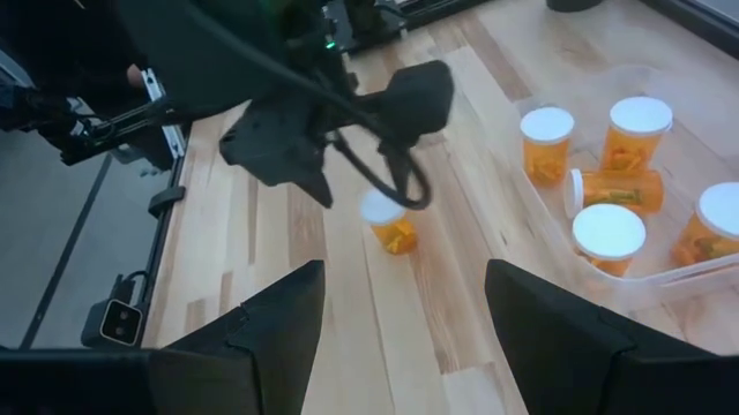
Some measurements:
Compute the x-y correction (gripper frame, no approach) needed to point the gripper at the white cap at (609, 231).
Right: 15.9 centimetres, down: 5.2 centimetres
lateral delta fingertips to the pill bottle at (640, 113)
Right: 21.8 centimetres
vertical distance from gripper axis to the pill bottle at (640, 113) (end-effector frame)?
Up: 2.1 centimetres
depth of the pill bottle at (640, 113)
31.6 centimetres
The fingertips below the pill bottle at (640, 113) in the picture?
Yes
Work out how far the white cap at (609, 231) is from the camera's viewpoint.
26.5 centimetres
